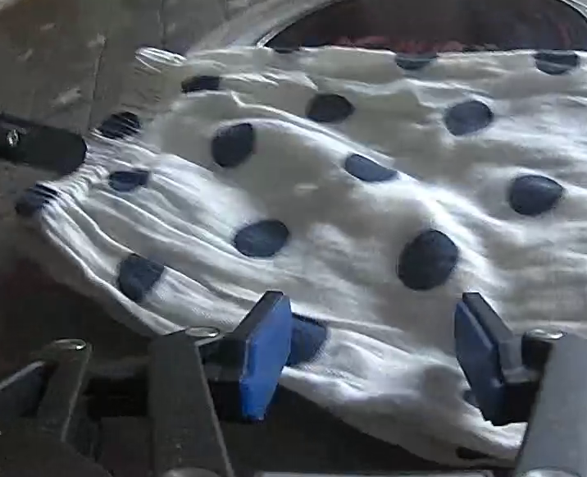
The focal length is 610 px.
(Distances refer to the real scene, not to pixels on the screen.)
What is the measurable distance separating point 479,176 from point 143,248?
0.405 ft

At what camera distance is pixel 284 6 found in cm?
45.1

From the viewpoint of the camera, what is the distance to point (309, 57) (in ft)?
0.890

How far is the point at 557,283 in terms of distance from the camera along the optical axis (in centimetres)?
16.9

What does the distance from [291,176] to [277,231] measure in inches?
0.93

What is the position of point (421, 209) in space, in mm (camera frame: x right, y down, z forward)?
(42, -9, 198)

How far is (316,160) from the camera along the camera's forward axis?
0.740ft

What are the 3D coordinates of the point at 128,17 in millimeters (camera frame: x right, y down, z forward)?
(-158, -199, 527)

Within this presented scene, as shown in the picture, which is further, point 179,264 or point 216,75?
point 216,75

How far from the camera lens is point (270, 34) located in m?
0.418

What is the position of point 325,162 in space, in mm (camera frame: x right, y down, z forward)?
(12, -28, 224)

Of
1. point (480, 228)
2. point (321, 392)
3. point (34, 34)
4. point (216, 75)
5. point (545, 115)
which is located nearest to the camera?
point (321, 392)

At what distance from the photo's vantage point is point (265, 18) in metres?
0.444

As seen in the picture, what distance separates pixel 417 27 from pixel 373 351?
0.272 metres

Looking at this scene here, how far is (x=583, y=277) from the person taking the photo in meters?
0.167

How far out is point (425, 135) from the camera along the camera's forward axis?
0.759 feet

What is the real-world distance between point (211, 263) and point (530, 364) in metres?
0.132

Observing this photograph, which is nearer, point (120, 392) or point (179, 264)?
point (120, 392)

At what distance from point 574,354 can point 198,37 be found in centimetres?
41.7

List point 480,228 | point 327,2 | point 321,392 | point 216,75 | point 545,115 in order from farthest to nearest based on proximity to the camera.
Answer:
point 327,2 > point 216,75 > point 545,115 > point 480,228 > point 321,392

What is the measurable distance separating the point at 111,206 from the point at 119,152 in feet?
0.113

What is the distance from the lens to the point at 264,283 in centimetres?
19.9

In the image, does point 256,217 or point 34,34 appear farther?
point 34,34
